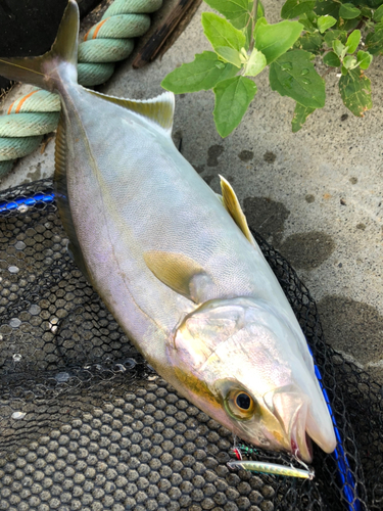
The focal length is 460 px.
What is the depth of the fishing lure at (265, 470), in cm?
28.7
